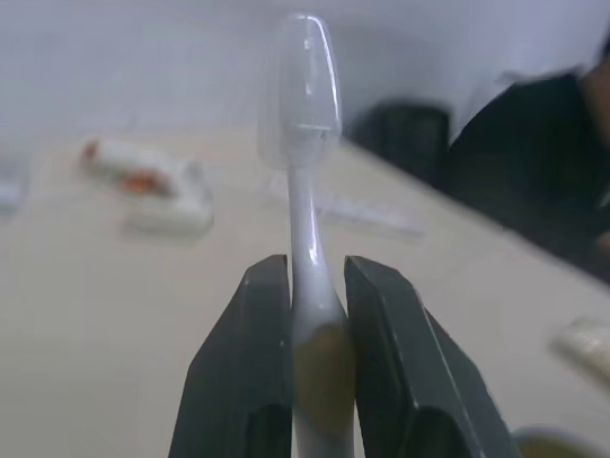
**which is deeper the point at 538,166 or the point at 337,318**
the point at 538,166

**Of the point at 590,335 and the point at 538,139, which has the smaller depth?**
the point at 590,335

**Are the camera and the point at 318,349 more than 4 centimetres apart?**
yep

**Tell me the distance between the point at 196,378 and the point at 538,166. A rough figure will do. Write numbers in words.**
ninety-three centimetres

**Estimate the distance between the camera and the point at 367,379. A rough figure will do. Write numbers in words.**
seven centimetres

**What's the z-distance of the point at 196,378 from the camera? A rough figure will do. Write numbers in words.**
six centimetres

**Distance of the point at 337,318 relative to the point at 538,139? A rough figure will do. Write numbers in words.**
ninety-one centimetres

